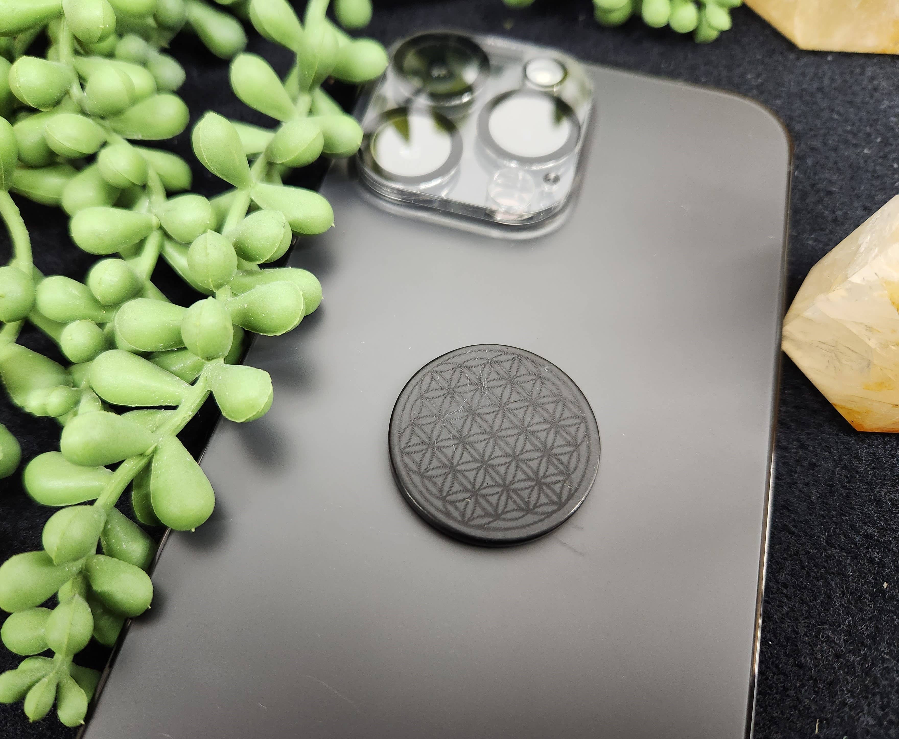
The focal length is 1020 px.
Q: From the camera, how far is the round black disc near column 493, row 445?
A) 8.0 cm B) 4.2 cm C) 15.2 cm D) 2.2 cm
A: C) 15.2 cm
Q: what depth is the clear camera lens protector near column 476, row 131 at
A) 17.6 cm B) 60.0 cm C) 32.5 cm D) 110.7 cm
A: A) 17.6 cm
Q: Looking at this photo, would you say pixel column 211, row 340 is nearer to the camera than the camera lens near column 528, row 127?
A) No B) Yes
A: B) Yes
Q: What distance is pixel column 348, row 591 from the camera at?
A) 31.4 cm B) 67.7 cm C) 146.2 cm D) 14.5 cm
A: D) 14.5 cm
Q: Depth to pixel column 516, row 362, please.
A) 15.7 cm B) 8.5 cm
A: A) 15.7 cm
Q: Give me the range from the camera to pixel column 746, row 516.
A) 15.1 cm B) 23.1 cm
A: A) 15.1 cm
